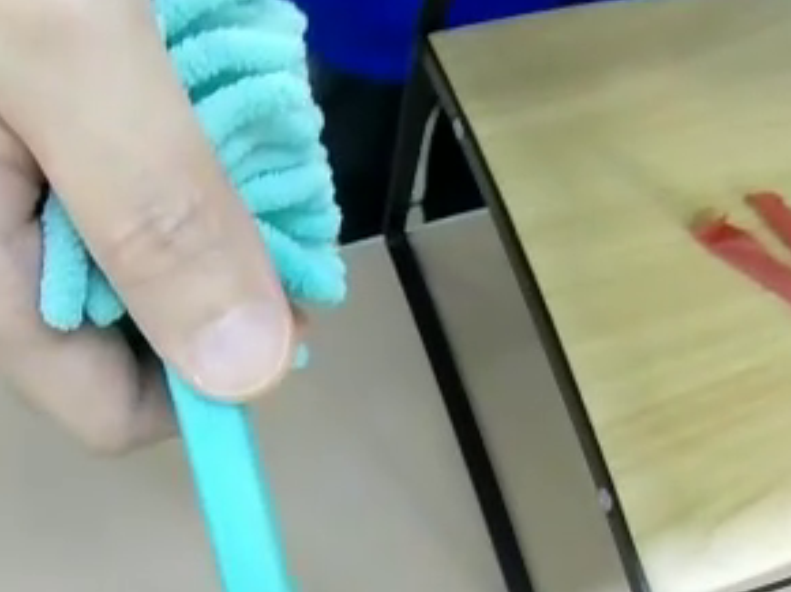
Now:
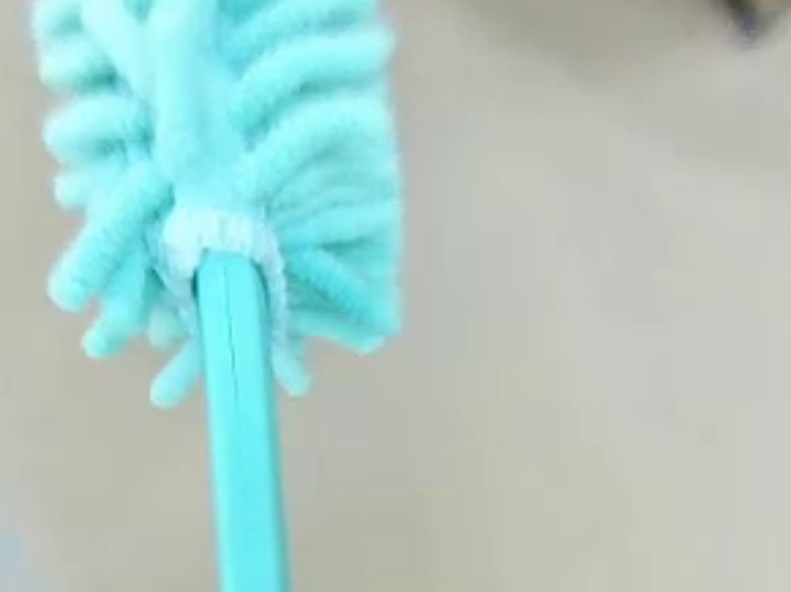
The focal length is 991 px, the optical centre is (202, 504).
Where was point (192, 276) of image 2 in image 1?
moved
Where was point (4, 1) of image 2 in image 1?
out of view
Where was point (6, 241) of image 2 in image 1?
out of view
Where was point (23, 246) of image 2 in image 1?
out of view
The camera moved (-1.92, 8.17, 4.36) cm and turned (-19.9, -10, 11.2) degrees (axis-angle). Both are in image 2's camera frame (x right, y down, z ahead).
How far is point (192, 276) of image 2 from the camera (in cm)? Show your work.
Match in image 1: it moved, so can't triangulate
Depth: about 14.3 cm
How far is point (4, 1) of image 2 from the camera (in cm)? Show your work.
Match in image 1: out of view, so can't triangulate
Depth: about 42.2 cm
